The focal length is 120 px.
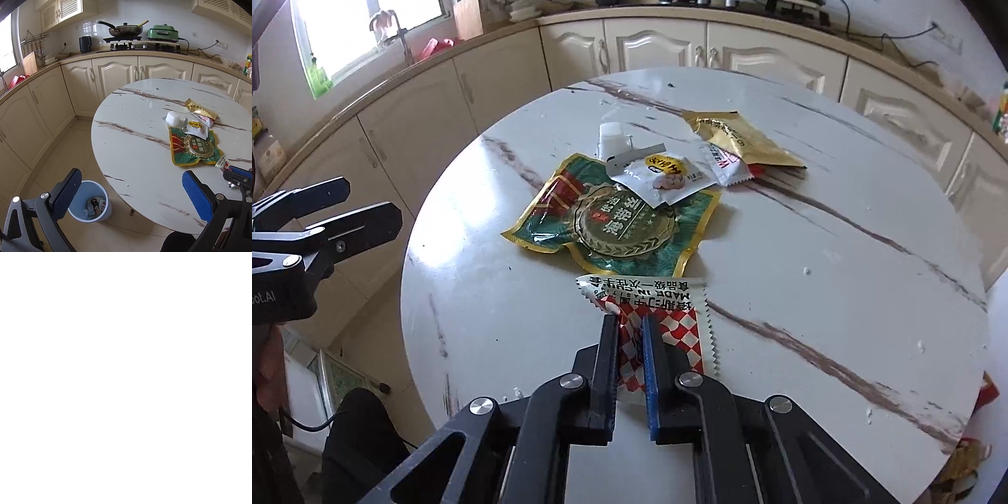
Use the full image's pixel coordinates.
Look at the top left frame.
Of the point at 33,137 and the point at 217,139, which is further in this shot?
the point at 33,137

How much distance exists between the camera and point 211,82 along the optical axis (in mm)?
702

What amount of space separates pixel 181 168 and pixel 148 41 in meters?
0.962

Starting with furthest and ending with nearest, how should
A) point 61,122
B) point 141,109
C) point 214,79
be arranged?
1. point 61,122
2. point 214,79
3. point 141,109

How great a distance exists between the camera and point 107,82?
1.020 meters

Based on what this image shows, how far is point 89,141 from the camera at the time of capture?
118.9cm

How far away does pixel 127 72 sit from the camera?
0.898 meters

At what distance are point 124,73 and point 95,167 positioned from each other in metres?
0.815

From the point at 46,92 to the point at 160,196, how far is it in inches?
47.62

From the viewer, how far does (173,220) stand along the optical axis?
4.42 inches

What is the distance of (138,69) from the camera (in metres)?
0.852

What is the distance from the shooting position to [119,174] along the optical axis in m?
0.175

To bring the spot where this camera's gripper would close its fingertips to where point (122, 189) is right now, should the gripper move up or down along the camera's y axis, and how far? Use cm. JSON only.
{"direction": "down", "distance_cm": 4.6}

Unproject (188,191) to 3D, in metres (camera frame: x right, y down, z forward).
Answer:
(0.057, 0.058, 0.086)

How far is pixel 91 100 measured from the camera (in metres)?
1.215

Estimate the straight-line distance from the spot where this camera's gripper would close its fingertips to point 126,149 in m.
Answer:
0.085

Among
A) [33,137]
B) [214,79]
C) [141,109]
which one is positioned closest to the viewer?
[141,109]

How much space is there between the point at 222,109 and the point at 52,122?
1.333m

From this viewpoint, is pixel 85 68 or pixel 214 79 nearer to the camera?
pixel 214 79

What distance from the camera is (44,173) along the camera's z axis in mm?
895

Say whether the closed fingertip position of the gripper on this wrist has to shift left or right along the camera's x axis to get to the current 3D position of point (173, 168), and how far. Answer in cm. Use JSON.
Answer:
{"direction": "right", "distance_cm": 7.2}

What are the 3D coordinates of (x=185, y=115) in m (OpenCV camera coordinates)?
(0.149, -0.027, 0.277)

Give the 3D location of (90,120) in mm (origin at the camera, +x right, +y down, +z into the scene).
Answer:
(-428, -76, 1423)

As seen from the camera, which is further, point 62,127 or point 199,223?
point 62,127

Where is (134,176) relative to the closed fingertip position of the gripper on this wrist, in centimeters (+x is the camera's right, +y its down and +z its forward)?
(0.7, 3.2, 4.4)

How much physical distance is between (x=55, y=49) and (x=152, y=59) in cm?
153.8

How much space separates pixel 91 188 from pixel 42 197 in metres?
0.701
